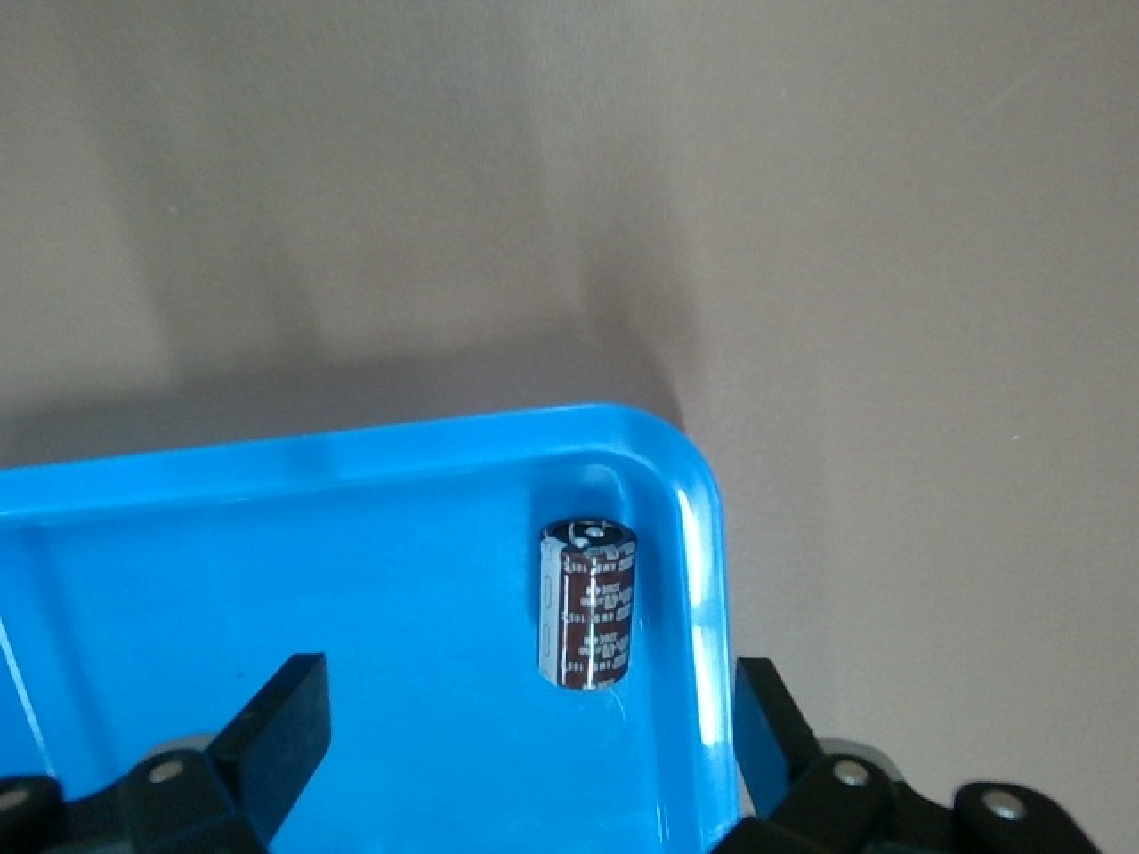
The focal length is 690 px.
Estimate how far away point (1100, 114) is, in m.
0.203
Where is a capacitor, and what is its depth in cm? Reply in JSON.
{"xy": [588, 552], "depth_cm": 20.1}
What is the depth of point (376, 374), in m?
0.215
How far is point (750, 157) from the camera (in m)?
0.203
